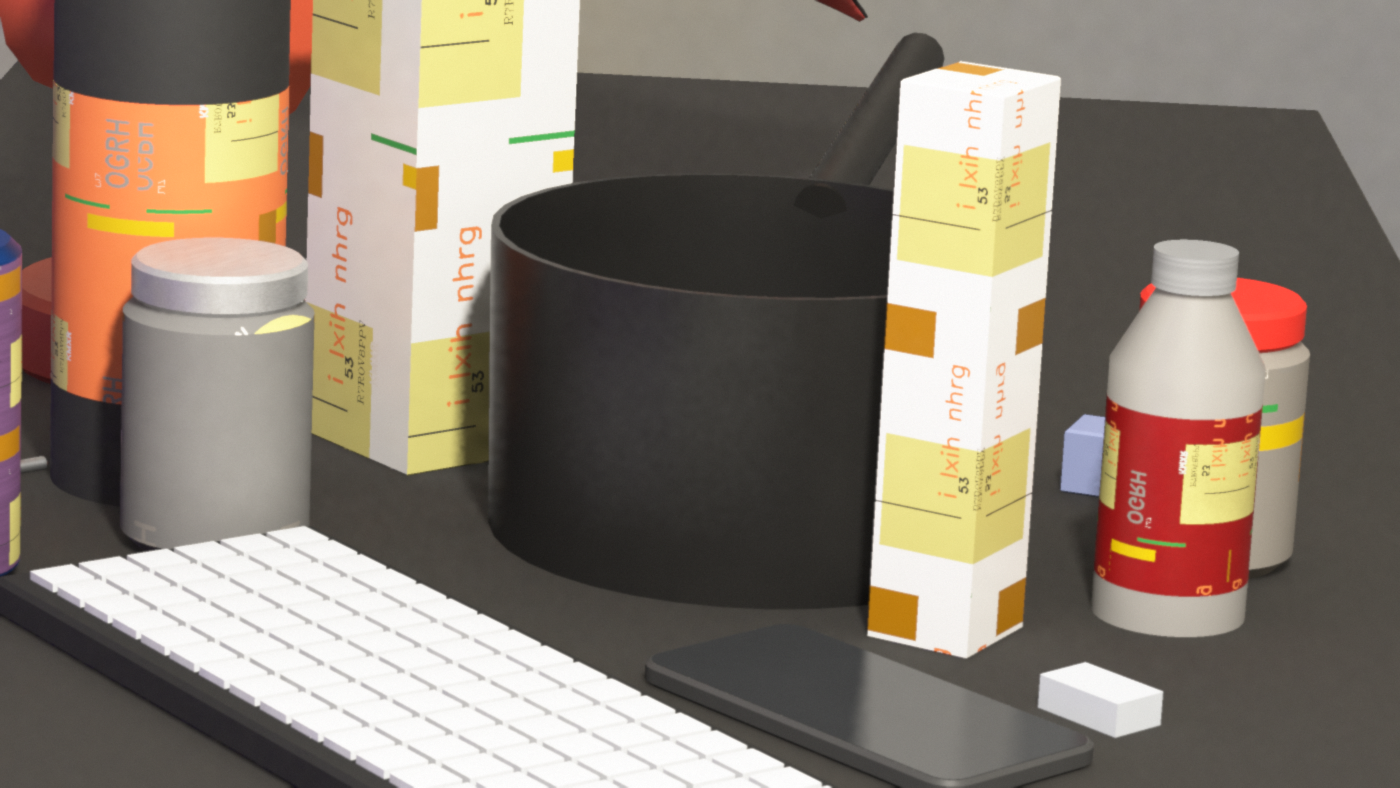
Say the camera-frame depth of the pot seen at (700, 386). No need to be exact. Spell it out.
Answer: one hundred fifty-six centimetres
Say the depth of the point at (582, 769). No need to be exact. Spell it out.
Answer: one hundred thirty-seven centimetres
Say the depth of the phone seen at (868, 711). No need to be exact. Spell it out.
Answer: one hundred forty-six centimetres
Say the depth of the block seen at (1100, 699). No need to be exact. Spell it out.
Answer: one hundred forty-seven centimetres
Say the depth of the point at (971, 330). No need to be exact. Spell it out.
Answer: one hundred fifty-one centimetres
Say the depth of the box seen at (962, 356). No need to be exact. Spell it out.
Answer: one hundred fifty-two centimetres
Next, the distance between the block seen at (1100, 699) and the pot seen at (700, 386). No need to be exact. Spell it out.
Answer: nineteen centimetres
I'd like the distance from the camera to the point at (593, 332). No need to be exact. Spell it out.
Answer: one hundred fifty-eight centimetres
